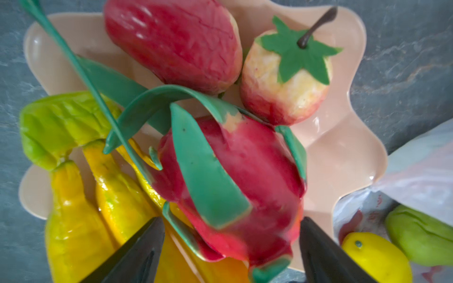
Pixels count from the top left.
[INFO] jaw alignment to the blotchy red-and-cream fruit at pixel (180, 36): 0.022m left and 0.094m up.
[INFO] jaw alignment to the bumpy green fruit at pixel (413, 240): 0.216m right and 0.096m down.
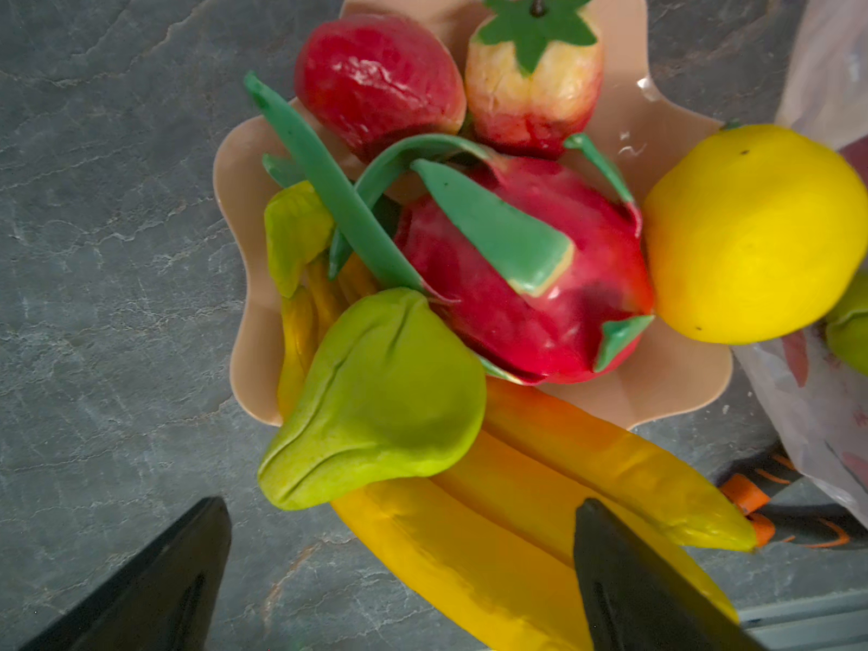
[INFO] jaw alignment to the red fruit at pixel (378, 84): 0.005m left and 0.098m up.
[INFO] jaw alignment to the lemon at pixel (758, 213): 0.126m right and 0.061m up.
